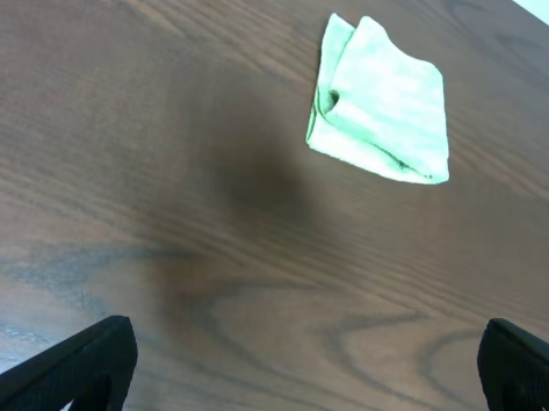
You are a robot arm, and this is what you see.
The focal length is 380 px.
In the photo, the green cloth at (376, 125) is found to the right of the gripper.
The green cloth lies ahead of the gripper tips, along the gripper axis, by 27.2 centimeters.
